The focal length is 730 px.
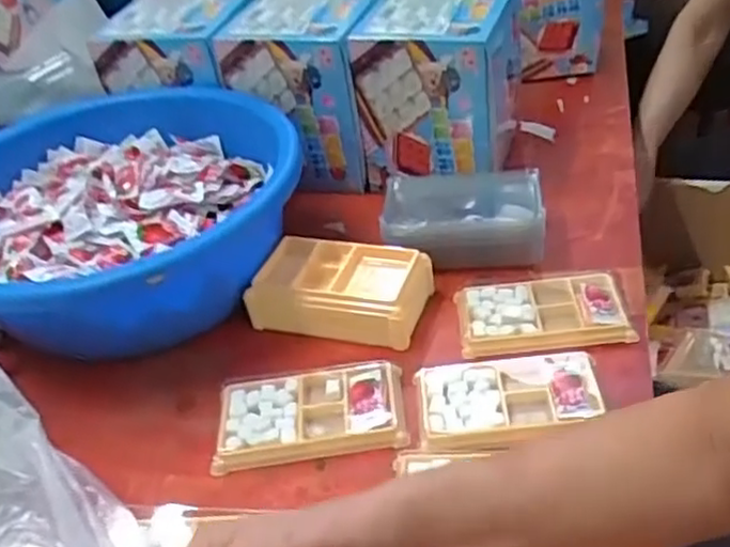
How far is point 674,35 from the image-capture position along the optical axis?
97.9 cm

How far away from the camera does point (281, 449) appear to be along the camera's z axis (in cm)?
51.7

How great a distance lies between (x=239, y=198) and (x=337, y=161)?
0.119m

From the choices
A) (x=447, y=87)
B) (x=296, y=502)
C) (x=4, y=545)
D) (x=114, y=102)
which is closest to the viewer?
(x=4, y=545)

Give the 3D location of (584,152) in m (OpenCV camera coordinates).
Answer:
(0.244, -0.133, 0.800)

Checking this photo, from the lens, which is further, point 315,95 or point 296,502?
point 315,95

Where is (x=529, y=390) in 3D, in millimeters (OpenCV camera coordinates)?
(121, 86, 522)

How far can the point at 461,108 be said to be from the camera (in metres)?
0.694

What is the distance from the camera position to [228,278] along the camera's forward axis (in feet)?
2.015

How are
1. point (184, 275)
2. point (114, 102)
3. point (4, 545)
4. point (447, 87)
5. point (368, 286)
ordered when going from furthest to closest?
point (114, 102) → point (447, 87) → point (368, 286) → point (184, 275) → point (4, 545)

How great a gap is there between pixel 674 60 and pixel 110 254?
2.595 feet

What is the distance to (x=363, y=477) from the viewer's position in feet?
1.664

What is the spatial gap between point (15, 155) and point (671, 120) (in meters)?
0.801

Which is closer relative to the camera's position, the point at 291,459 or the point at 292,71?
the point at 291,459

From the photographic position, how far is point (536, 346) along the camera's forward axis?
56.6 centimetres

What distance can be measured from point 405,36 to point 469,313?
26.0cm

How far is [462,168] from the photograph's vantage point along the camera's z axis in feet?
2.453

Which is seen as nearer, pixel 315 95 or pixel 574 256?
pixel 574 256

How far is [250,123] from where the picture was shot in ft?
2.355

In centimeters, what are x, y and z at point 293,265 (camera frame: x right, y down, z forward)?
(-6.1, -0.6, 65.3)

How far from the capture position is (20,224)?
648 mm

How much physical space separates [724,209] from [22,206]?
81.1cm

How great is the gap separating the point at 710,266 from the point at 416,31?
573mm
